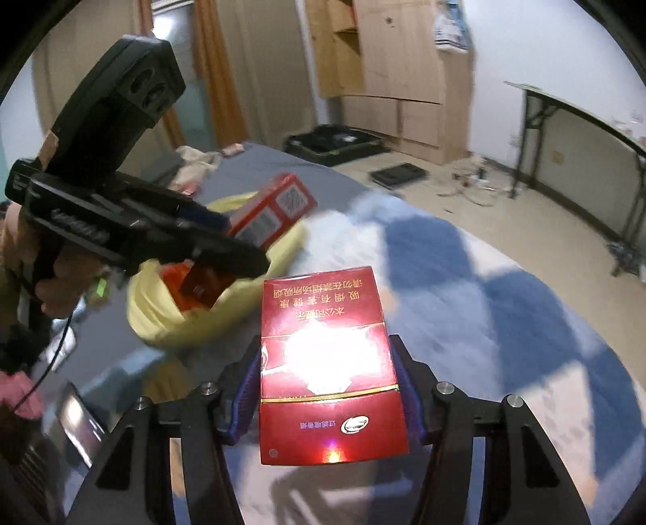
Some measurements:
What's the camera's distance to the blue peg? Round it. no blue peg in view
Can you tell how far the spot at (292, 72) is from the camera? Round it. 1.6 m
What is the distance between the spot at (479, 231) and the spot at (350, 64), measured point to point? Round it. 1.8 m
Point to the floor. (444, 178)
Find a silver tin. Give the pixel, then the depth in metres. no silver tin visible
